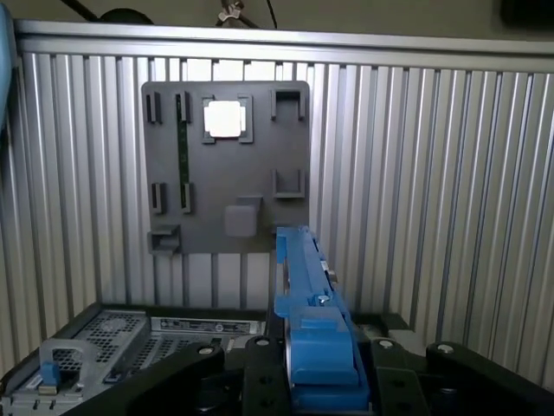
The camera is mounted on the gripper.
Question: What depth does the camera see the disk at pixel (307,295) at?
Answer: 141 mm

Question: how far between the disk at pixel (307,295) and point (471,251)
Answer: 406 mm

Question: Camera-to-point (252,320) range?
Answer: 450 mm

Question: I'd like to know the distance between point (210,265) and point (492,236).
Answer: 379 mm

